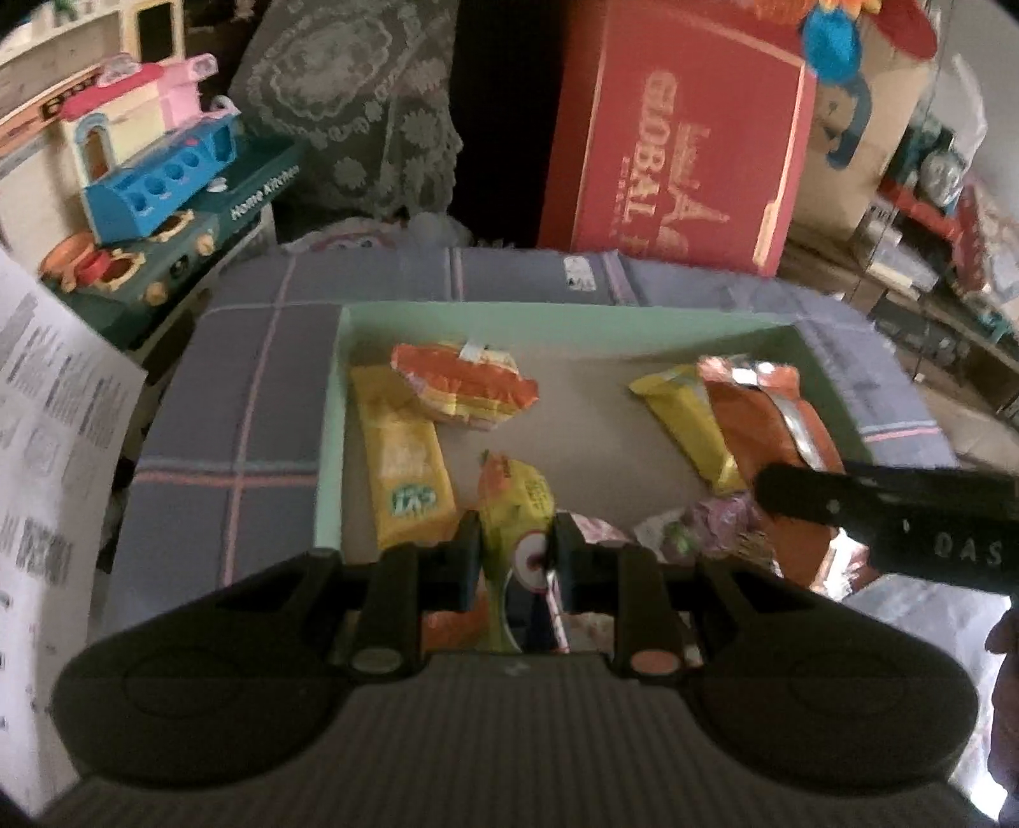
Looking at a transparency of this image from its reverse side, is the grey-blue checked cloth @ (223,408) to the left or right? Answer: right
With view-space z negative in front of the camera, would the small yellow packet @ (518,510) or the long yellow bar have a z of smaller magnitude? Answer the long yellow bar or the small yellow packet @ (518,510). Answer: the small yellow packet
